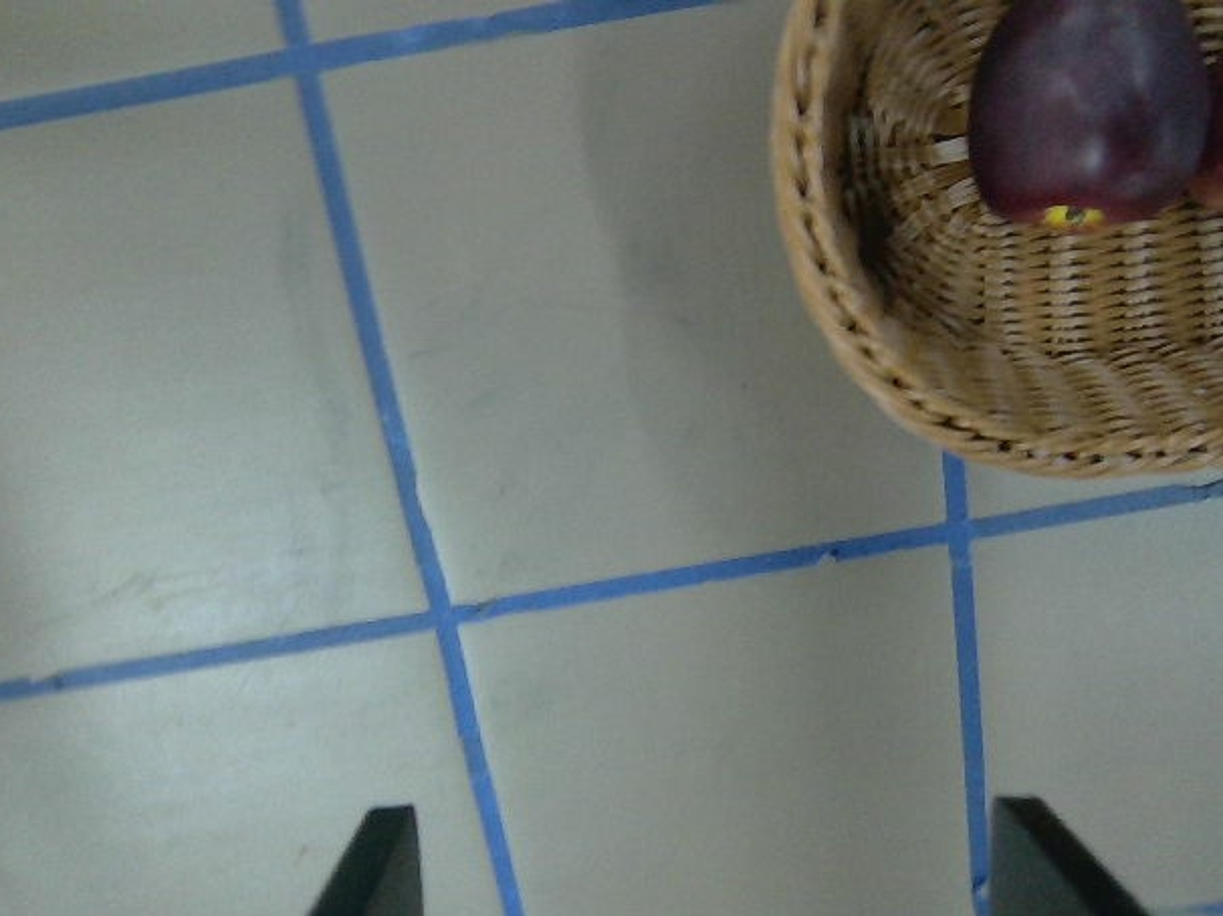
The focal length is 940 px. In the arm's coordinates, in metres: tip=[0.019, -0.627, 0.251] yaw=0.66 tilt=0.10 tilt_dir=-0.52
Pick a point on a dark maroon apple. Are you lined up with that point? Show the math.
Dark maroon apple: at (1090, 95)
Spot straight below the gripper: (634, 496)
Gap right in the picture ≈ 0.159 m
Gap up in the picture ≈ 0.150 m
Picture right, in the arm's axes = (cos(yaw), sin(yaw)) = (cos(0.66), sin(0.66)) = (0.790, 0.613)
Picture up, in the arm's axes = (-sin(yaw), cos(yaw)) = (-0.613, 0.790)
Move = gap right * picture right + gap up * picture up = 0.159 * (0.790, 0.613) + 0.150 * (-0.613, 0.790) = (0.034, 0.216) m
New position = tip + move = (0.019, -0.627) + (0.034, 0.216) = (0.053, -0.411) m
Distance to move = sqrt(0.034^2 + 0.216^2) = 0.219 m
Lined up (within 0.02 m)? 0.219 >= 0.02, so no
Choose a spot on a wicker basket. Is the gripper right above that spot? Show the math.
Wicker basket: at (1036, 352)
Spot straight below the gripper: (634, 496)
Gap right in the picture ≈ 0.169 m
Gap up in the picture ≈ 0.059 m
Picture right, in the arm's axes = (cos(yaw), sin(yaw)) = (cos(0.66), sin(0.66)) = (0.790, 0.613)
Picture up, in the arm's axes = (-sin(yaw), cos(yaw)) = (-0.613, 0.790)
Move = gap right * picture right + gap up * picture up = 0.169 * (0.790, 0.613) + 0.059 * (-0.613, 0.790) = (0.097, 0.150) m
New position = tip + move = (0.019, -0.627) + (0.097, 0.150) = (0.116, -0.477) m
Distance to move = sqrt(0.097^2 + 0.150^2) = 0.179 m
Lined up (within 0.02 m)? 0.179 >= 0.02, so no
